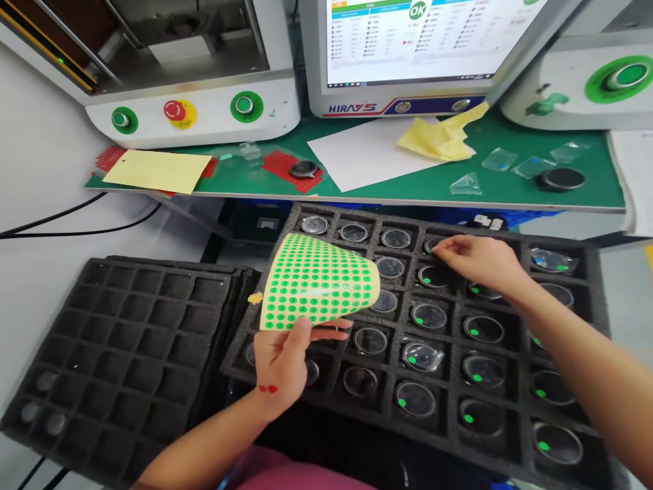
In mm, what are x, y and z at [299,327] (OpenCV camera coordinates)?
(-25, 98, 194)

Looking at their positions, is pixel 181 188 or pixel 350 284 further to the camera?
pixel 181 188

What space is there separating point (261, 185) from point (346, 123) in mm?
221

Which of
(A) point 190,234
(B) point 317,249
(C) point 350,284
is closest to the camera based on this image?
(C) point 350,284

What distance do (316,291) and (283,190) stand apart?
241 mm

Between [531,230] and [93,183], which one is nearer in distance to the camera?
[93,183]

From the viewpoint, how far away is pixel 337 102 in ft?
1.21

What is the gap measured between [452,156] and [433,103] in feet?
0.57

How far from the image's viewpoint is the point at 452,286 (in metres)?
0.35

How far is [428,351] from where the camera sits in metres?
0.31

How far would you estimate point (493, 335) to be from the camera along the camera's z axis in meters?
0.37

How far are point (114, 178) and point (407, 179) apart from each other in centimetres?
53.2

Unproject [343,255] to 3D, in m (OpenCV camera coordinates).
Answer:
(0.017, 0.016, 0.257)

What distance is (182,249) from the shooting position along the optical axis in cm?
74.6

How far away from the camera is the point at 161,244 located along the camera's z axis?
65.2 cm

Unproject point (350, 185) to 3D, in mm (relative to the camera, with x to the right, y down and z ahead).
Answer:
(34, -122, 351)

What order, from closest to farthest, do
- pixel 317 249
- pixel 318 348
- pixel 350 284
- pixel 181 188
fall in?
pixel 350 284 < pixel 317 249 < pixel 318 348 < pixel 181 188

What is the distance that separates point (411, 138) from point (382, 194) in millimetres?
126

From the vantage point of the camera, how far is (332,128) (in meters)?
0.41

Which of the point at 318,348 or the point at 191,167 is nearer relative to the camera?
the point at 318,348

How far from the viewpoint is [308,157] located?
15.04 inches

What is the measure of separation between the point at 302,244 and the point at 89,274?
520 millimetres

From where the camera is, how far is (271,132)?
378 mm
